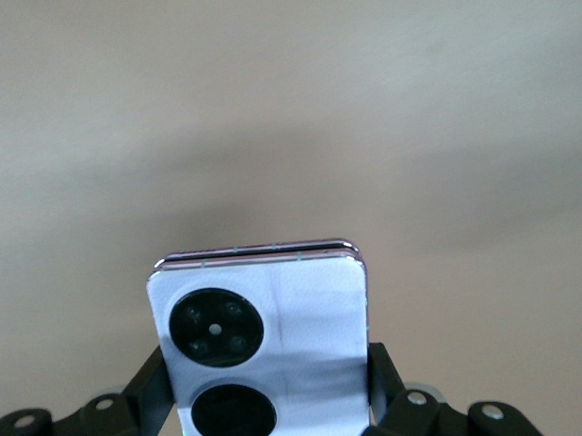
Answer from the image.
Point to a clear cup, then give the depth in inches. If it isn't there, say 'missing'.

missing

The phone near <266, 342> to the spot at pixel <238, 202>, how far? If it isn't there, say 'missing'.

Around 8.8 in

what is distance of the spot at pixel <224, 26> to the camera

Around 11.8 in

